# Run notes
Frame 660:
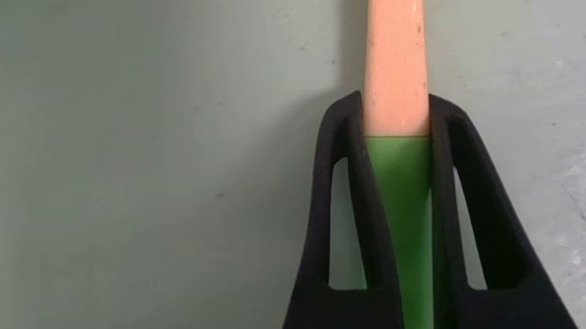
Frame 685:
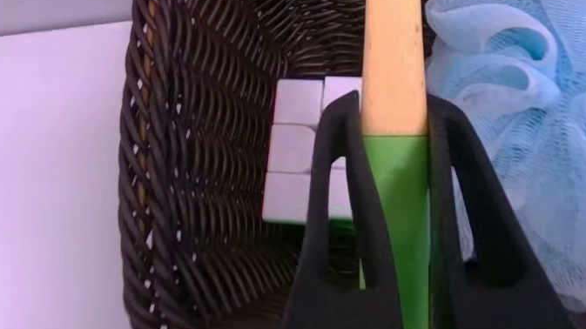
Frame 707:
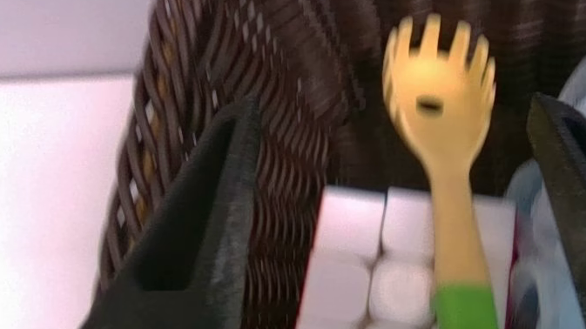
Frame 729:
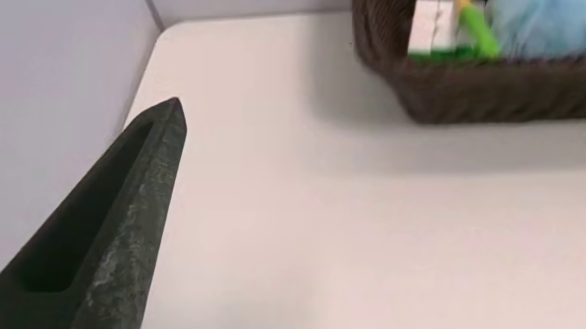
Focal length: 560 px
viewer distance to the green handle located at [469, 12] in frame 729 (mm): 455
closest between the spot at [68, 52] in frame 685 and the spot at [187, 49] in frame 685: spot at [187, 49] in frame 685
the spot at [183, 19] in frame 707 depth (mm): 163
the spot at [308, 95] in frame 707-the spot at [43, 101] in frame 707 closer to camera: spot at [308, 95] in frame 707
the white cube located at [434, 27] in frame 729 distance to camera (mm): 467
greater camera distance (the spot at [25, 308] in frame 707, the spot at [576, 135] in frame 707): spot at [25, 308] in frame 707
